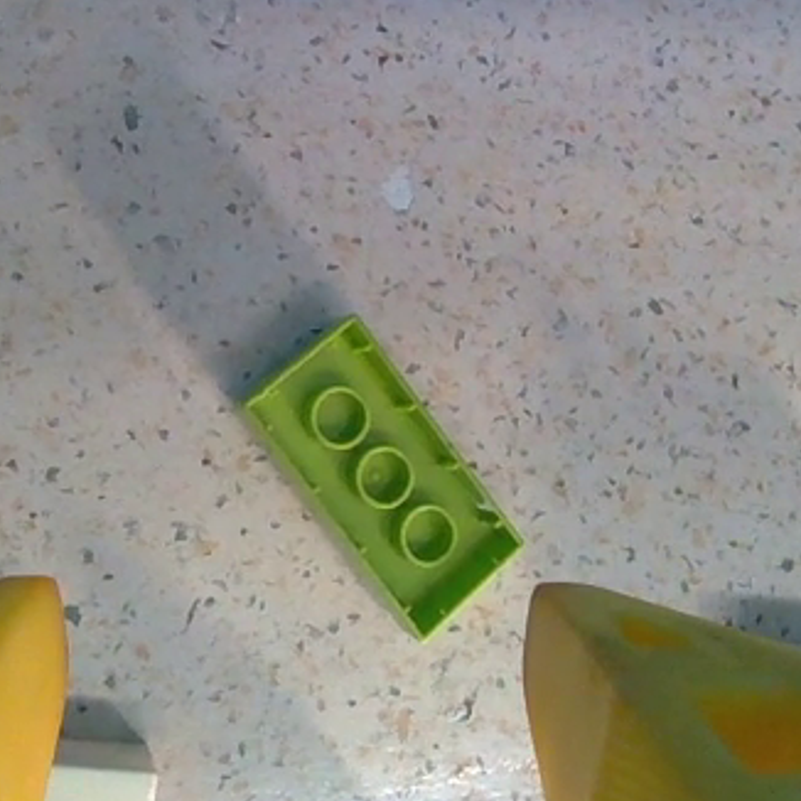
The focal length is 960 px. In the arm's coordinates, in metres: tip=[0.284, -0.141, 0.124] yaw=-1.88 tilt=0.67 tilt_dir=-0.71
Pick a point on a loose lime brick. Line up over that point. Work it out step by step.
Loose lime brick: pixel (384, 475)
Where the gripper would land: (137, 514)
Offset right in the picture ≈ 0.052 m
Offset up in the picture ≈ 0.008 m
Picture right, in the arm's axes = (cos(yaw), sin(yaw)) = (cos(-1.88), sin(-1.88)) = (-0.304, -0.953)
Picture up, in the arm's axes = (-sin(yaw), cos(yaw)) = (0.953, -0.304)
Move = offset right × picture right + offset up × picture up = 0.052 × (-0.304, -0.953) + 0.008 × (0.953, -0.304) = (-0.008, -0.052) m
Goal = tip + move = (0.284, -0.141) + (-0.008, -0.052) = (0.276, -0.193) m
Length of the move = √((-0.008)² + (-0.052)²) = 0.053 m
Already lined up (within 0.02 m)? 0.053 ≥ 0.02, so no
